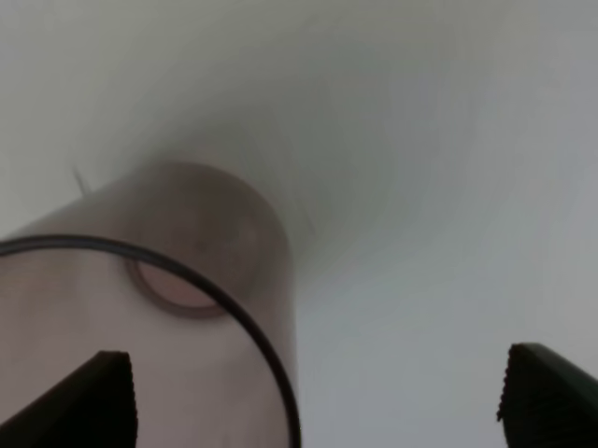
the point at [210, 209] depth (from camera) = 18.0 cm
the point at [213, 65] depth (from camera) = 16.6 cm
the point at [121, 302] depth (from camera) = 18.9 cm
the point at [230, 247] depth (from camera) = 18.2 cm
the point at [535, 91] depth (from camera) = 16.8 cm
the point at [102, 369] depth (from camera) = 10.9 cm
